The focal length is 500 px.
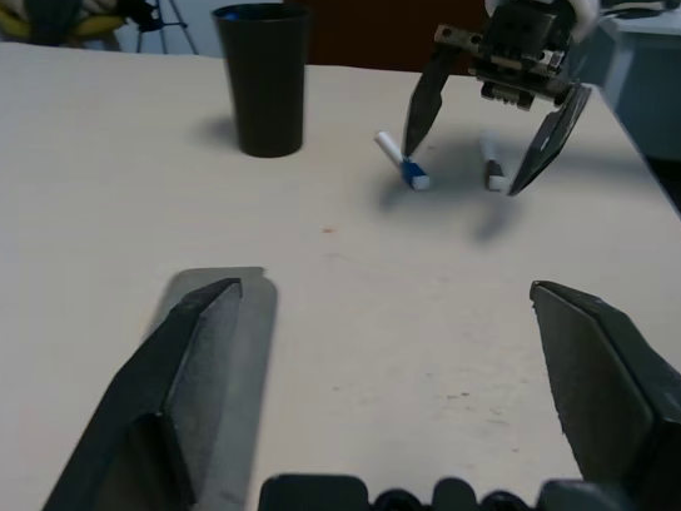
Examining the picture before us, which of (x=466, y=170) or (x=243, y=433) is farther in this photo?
(x=466, y=170)

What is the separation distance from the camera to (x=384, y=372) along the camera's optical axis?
23.7 cm

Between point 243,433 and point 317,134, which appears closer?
point 243,433

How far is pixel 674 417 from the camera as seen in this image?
7.0 cm

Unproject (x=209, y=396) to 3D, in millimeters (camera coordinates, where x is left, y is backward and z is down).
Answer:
(25, -93, 26)

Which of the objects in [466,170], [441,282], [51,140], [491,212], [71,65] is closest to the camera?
[441,282]

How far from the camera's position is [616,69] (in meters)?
1.313

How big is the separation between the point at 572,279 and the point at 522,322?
0.181 ft

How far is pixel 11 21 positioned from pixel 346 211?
1575 mm

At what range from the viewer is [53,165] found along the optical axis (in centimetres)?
42.2

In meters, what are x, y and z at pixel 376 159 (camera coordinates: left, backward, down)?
(-0.031, -0.432, -0.084)

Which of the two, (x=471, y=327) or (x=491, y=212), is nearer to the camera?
(x=471, y=327)

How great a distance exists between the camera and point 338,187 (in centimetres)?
39.0

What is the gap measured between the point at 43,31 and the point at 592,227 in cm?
153.1

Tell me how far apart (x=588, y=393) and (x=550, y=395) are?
0.496 feet

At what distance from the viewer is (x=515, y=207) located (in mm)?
364

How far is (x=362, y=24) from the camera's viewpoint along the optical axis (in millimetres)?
1952

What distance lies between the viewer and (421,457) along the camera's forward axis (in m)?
0.201

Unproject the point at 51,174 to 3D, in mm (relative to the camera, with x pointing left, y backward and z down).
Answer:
(240, -407, -67)

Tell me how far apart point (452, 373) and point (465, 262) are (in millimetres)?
93

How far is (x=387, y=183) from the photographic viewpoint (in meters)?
0.396

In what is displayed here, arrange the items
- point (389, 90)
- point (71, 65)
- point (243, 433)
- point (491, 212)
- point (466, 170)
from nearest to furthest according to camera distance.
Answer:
point (243, 433)
point (491, 212)
point (466, 170)
point (389, 90)
point (71, 65)

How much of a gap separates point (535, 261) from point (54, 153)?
0.414 metres
